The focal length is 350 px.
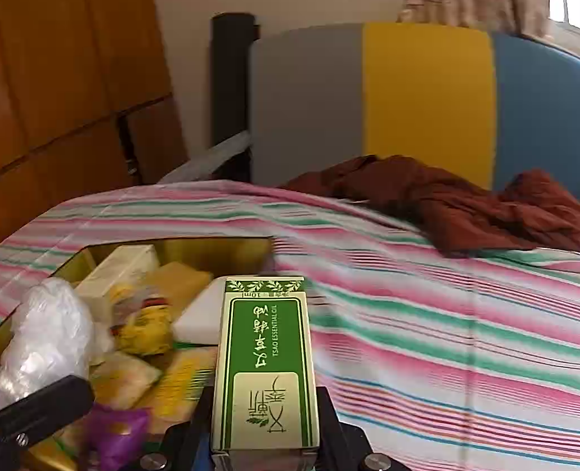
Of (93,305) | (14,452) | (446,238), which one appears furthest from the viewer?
(446,238)

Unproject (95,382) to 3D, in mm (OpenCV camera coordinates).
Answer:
(-153, 110, 221)

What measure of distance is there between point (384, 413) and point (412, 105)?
87.6 centimetres

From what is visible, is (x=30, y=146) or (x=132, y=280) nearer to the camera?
(x=132, y=280)

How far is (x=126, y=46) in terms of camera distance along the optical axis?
112.2 cm

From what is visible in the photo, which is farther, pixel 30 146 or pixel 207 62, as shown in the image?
pixel 207 62

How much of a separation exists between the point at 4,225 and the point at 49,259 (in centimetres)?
47.3

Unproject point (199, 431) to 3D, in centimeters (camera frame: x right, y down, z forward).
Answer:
(-2.3, 5.1, 7.7)

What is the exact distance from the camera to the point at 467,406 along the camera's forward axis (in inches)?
8.17

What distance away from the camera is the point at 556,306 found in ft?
0.963

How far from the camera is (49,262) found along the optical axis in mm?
492

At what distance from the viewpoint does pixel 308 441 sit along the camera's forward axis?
79 mm

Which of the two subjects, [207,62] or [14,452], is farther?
[207,62]

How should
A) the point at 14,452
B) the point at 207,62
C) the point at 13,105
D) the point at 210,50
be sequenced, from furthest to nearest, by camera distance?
the point at 207,62
the point at 210,50
the point at 13,105
the point at 14,452

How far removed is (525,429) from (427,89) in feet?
2.917

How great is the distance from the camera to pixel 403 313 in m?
0.302

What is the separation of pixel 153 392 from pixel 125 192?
2.013 feet

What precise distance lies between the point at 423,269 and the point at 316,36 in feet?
2.891

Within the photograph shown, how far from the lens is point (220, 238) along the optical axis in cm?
35.7

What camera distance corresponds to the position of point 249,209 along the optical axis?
0.526 meters

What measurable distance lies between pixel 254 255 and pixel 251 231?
4.70 inches

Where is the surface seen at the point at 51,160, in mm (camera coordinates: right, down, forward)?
(-745, -283, 900)

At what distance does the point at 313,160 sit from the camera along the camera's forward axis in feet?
3.451
